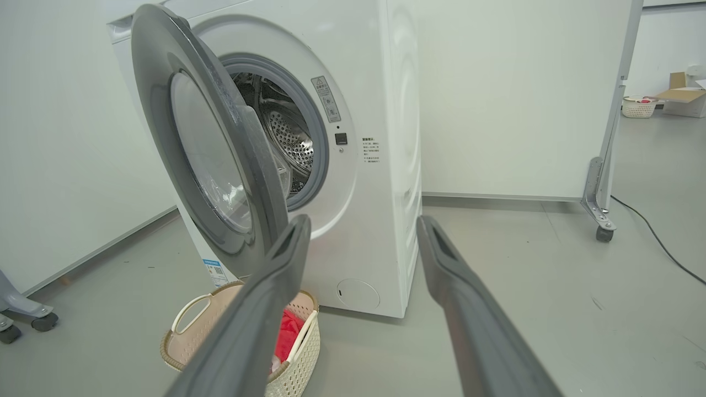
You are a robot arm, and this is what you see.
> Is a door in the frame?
yes
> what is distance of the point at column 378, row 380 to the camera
53.9 centimeters
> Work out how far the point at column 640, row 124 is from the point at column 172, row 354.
302.0 centimeters
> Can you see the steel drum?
yes
